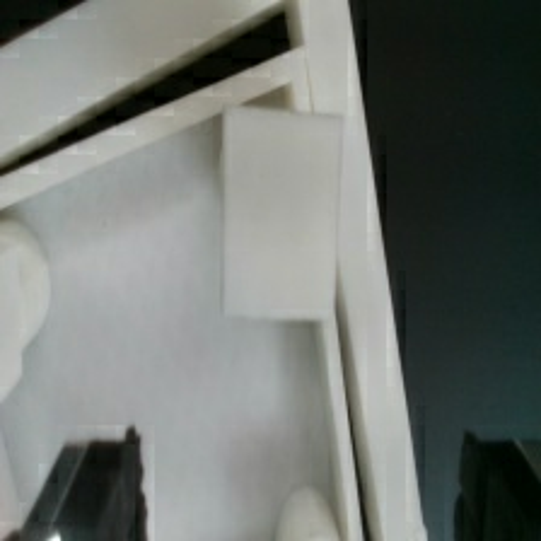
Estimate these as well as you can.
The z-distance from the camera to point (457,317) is 21.3 cm.
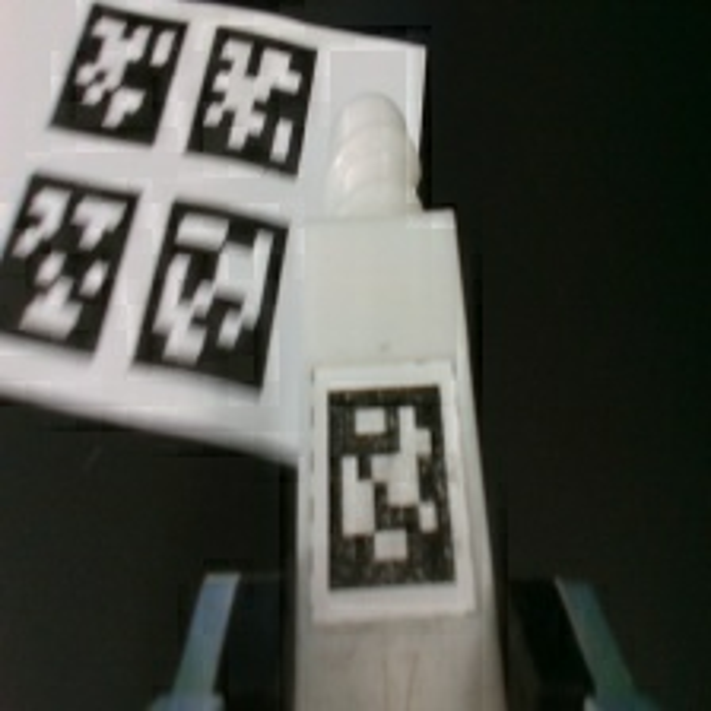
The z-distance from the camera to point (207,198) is 18.2 cm.
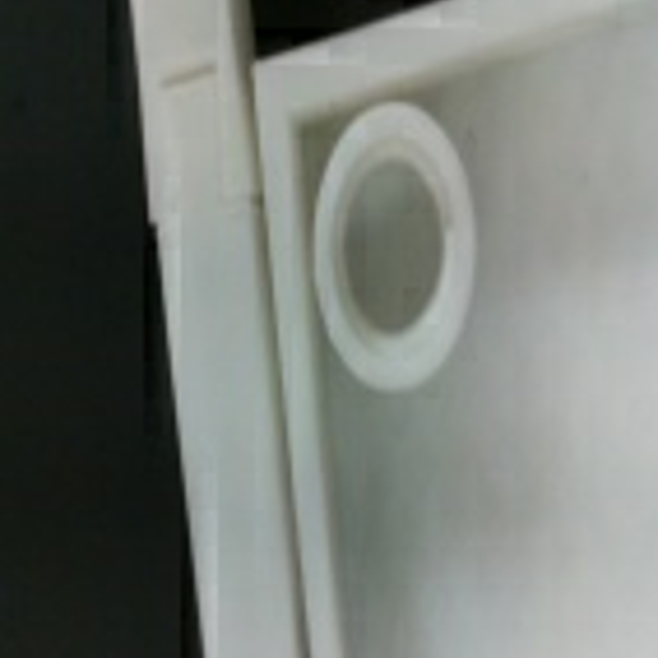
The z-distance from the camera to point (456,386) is 17.6 cm.
